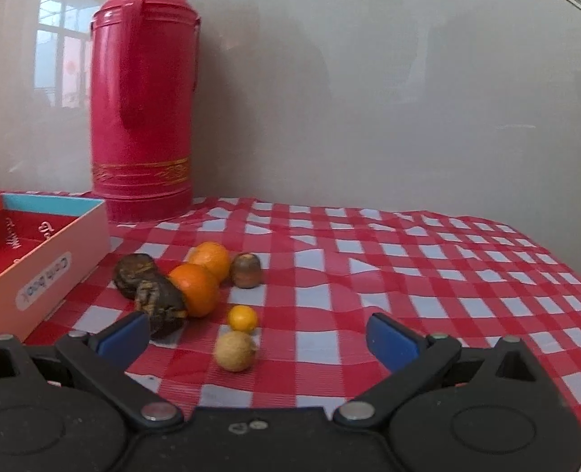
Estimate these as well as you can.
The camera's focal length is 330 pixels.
When the pale round fruit at pixel (235, 350) and the red checked cloth at pixel (425, 291) are compared by camera distance, the farther is the red checked cloth.
The direct distance between the box at pixel (61, 255) and the pale round fruit at pixel (235, 350) works out to 0.163 meters.
Between the brown nut-like fruit at pixel (247, 270) and the tiny orange fruit at pixel (243, 319), the one closer to the camera is the tiny orange fruit.
In this image, the depth of the box at pixel (61, 255) is roughly 0.221 meters.
Relative to the camera, the spot at pixel (37, 35) is deeper than the spot at pixel (285, 354) by 0.197 meters.
Of the spot at pixel (395, 126) and the spot at pixel (166, 332), the one with the larger depth is the spot at pixel (395, 126).
Weighing the spot at pixel (313, 16) against the spot at pixel (194, 289) for camera distance, the nearer is the spot at pixel (194, 289).
